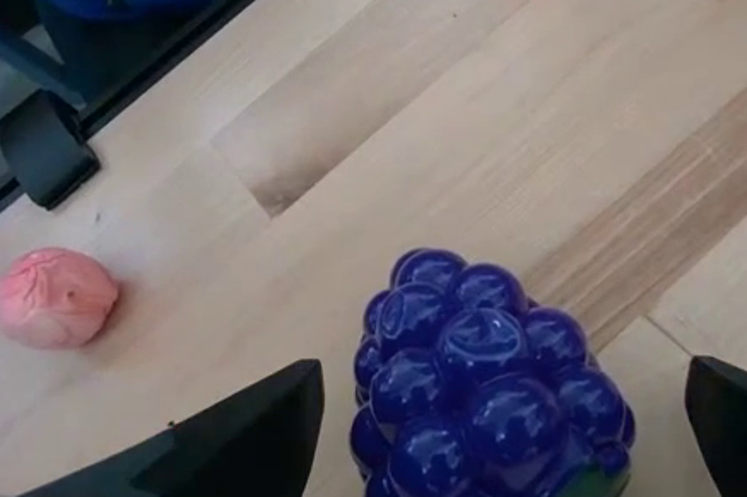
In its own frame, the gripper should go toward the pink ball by 118 millimetres to the left and 2 millimetres up.
